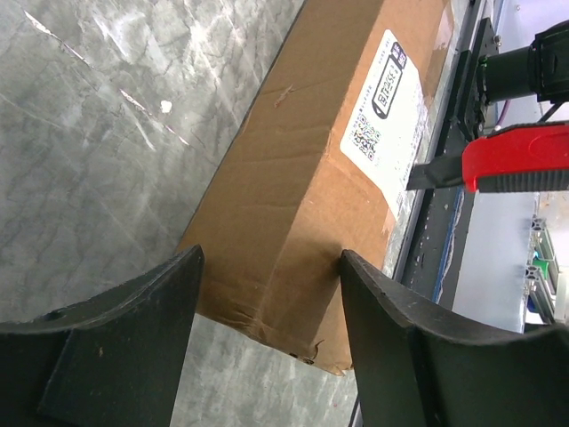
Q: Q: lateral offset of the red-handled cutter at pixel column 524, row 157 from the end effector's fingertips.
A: Right 12 centimetres.
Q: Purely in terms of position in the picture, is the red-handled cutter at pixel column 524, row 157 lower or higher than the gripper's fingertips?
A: Higher.
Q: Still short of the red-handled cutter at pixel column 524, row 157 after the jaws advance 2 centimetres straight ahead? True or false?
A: True.
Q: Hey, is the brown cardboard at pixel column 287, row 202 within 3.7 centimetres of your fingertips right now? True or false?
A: True.
